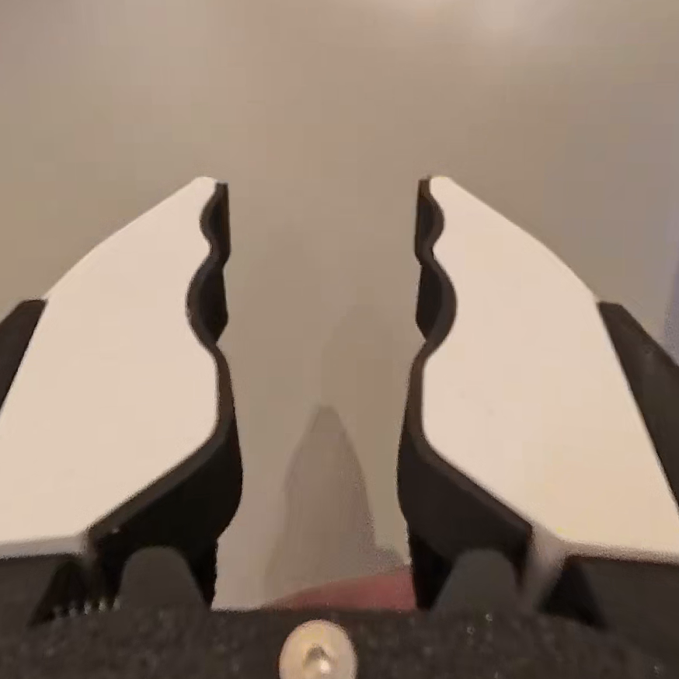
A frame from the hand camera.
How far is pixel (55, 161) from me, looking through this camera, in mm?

about 251 millimetres

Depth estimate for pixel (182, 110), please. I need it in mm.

about 265 millimetres

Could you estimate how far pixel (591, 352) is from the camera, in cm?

about 8.6 centimetres

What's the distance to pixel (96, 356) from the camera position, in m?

about 0.083 metres

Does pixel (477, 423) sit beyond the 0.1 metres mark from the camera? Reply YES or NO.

NO

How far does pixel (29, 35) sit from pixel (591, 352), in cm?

about 32.5 centimetres

